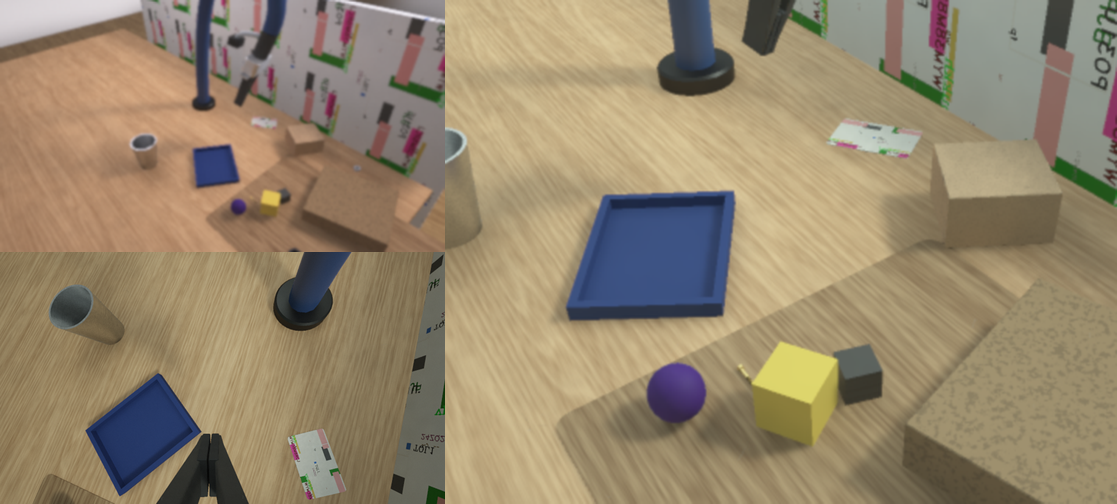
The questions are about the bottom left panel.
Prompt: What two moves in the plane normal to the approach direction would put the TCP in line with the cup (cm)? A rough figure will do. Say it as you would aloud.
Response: left twenty-three centimetres / up sixteen centimetres

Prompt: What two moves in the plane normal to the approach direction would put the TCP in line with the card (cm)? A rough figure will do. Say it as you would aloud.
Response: right fourteen centimetres / down eight centimetres

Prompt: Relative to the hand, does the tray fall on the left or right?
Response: left

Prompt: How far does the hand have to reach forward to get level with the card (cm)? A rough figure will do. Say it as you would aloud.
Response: ten centimetres

